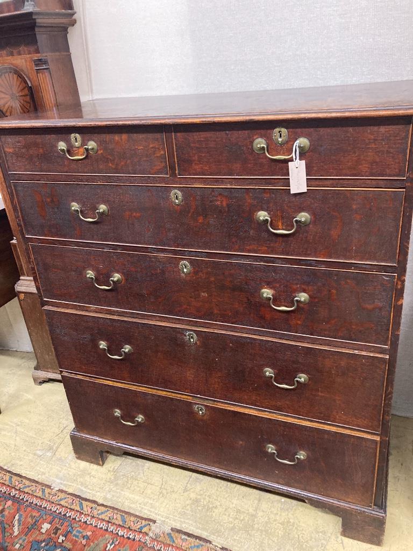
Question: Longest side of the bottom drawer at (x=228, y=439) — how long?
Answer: 92.0 cm

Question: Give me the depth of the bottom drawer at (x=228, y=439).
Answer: 206.7 cm

